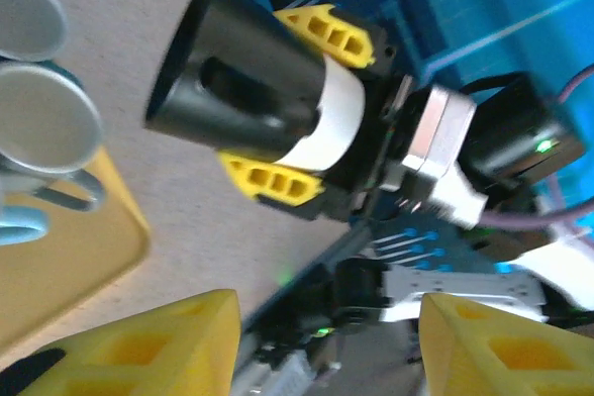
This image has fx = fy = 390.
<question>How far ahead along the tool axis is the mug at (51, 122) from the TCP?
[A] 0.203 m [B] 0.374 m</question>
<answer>[A] 0.203 m</answer>
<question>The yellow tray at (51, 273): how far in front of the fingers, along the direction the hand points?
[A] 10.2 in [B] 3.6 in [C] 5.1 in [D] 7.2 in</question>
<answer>[D] 7.2 in</answer>
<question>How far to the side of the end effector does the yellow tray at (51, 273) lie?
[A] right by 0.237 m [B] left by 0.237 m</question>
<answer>[B] left by 0.237 m</answer>
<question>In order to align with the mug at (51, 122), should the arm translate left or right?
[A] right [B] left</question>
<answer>[B] left</answer>
